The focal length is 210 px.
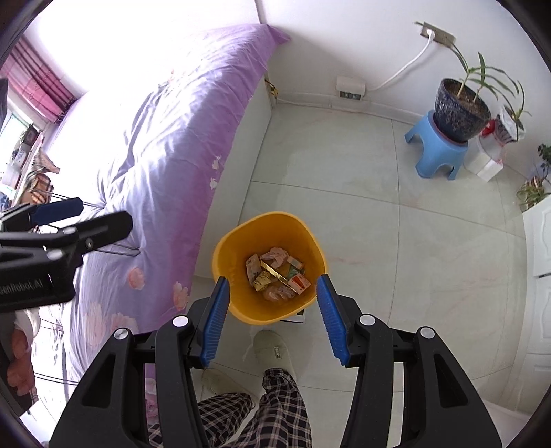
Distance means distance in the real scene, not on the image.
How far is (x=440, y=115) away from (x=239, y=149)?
81.7 cm

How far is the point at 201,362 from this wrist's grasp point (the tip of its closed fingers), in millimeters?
71

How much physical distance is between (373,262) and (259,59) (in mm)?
856

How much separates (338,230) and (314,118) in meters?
0.602

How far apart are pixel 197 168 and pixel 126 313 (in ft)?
1.132

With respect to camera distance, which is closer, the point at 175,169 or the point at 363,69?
the point at 175,169

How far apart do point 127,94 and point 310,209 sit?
0.967 metres

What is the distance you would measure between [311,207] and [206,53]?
2.392 ft

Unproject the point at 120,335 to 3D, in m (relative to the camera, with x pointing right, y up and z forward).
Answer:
(-0.065, -0.046, 0.063)

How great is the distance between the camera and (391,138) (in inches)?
34.68

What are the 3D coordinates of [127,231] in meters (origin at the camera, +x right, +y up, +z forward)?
(-0.090, -0.003, 0.107)

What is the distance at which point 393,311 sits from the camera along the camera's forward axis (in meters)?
0.657

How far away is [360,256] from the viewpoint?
2.433 feet

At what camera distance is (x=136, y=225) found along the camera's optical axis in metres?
0.375

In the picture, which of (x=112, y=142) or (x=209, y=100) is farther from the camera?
(x=112, y=142)

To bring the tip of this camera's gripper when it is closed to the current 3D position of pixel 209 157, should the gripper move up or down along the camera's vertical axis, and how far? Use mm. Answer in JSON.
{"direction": "up", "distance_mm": 200}

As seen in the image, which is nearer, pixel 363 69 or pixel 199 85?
pixel 199 85

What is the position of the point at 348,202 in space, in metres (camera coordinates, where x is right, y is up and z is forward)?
(0.295, 0.097, 0.814)

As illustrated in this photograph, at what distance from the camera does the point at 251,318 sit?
0.382 metres

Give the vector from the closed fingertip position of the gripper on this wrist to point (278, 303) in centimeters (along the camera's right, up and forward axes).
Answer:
(1.0, -17.4, 43.2)

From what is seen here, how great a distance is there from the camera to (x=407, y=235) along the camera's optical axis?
73.4 cm

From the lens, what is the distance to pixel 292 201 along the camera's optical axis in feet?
2.787

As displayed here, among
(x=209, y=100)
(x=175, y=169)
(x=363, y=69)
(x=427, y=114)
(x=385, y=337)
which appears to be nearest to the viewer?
(x=385, y=337)

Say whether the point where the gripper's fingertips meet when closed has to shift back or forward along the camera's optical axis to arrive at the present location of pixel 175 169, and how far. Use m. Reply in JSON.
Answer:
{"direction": "forward", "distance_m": 0.268}

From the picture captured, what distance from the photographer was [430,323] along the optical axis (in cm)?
60.8

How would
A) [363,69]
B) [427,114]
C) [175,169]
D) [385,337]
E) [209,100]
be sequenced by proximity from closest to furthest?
[385,337] → [175,169] → [209,100] → [427,114] → [363,69]

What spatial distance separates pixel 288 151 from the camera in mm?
930
